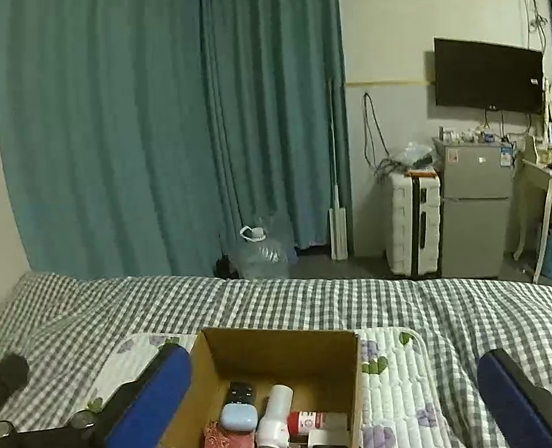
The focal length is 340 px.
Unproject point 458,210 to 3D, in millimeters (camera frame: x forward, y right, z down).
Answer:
(1667, 972, -84)

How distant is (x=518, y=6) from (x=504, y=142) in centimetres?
101.2

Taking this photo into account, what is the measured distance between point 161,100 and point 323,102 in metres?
1.013

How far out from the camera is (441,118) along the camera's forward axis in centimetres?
186.5

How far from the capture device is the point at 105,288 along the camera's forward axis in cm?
80.2

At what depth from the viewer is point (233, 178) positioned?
94.36 inches

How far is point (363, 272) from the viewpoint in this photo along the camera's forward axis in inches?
83.57

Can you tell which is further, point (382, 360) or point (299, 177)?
point (299, 177)

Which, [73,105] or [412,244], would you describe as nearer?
[73,105]

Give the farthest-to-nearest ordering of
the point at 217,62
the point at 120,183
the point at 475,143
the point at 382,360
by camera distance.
the point at 217,62 → the point at 475,143 → the point at 120,183 → the point at 382,360

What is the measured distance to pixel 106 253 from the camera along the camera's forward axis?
4.491ft

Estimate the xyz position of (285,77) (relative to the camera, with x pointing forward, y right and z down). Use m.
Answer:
(2.072, 0.035, -0.937)

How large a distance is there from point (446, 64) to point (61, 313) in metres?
2.149

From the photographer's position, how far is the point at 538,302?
0.481 meters

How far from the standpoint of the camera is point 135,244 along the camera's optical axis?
1.507 m

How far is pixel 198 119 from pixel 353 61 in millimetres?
1043

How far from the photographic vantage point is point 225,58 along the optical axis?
214.5cm

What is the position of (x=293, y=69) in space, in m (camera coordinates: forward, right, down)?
(2.072, 0.082, -1.000)

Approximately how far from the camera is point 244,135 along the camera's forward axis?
2.292 meters

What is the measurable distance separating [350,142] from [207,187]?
3.207ft

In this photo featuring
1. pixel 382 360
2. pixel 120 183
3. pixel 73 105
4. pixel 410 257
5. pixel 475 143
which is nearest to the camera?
pixel 382 360

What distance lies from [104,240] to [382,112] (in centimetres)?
169.5

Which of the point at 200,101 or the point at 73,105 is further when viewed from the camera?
the point at 200,101
